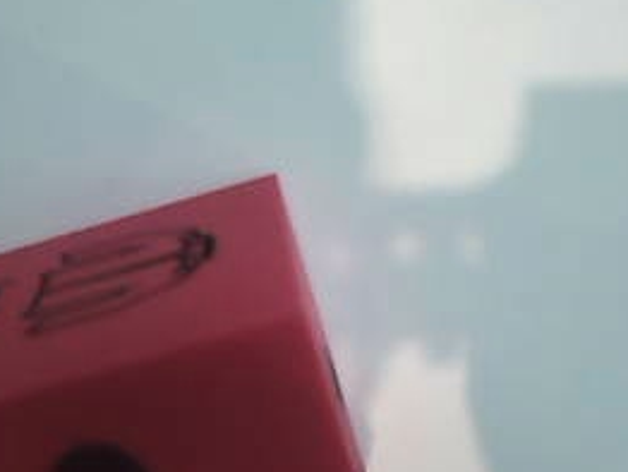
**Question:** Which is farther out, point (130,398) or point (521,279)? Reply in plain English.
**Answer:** Point (521,279), I'd say.

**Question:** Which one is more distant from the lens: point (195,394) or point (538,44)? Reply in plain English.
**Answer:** Farther: point (538,44)

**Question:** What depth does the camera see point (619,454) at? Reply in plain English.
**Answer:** 17.2 centimeters or so.

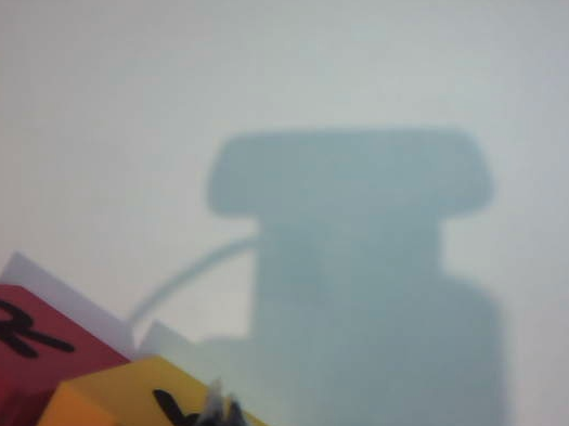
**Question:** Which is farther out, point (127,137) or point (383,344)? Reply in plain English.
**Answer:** Point (127,137), I'd say.

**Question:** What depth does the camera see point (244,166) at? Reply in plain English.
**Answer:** 15.4 centimeters or so.

